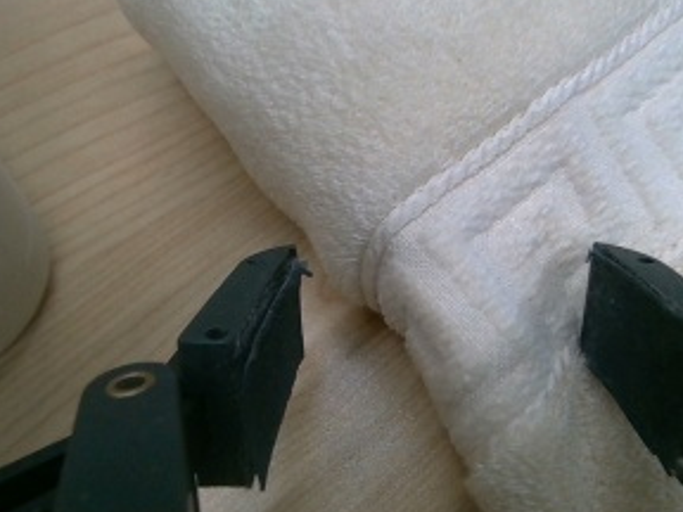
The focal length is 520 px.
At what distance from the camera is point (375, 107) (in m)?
0.111

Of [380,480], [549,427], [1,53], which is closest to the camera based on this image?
[549,427]

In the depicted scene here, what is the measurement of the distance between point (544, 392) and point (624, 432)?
0.016m

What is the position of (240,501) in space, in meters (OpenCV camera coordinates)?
(-0.021, 0.053, 0.113)

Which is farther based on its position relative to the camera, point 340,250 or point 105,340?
point 105,340

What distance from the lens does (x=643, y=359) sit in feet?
0.255

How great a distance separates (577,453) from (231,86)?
0.328ft

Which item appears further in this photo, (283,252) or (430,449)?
(430,449)

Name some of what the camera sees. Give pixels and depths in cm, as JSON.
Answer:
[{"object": "corded hem", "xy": [385, 254], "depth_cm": 9.8}]

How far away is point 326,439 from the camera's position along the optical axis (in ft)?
0.389

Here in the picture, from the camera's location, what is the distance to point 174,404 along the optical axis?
63 mm

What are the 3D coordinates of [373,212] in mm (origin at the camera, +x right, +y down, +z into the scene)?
(6, -8, 99)

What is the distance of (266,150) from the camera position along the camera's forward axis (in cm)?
10.8

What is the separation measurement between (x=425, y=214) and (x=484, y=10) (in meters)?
0.080

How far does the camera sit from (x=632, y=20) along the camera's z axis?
151 millimetres

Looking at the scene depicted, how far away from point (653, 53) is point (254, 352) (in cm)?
15.1

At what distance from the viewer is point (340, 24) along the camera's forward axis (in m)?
0.130

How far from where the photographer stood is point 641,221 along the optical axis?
11.8 centimetres
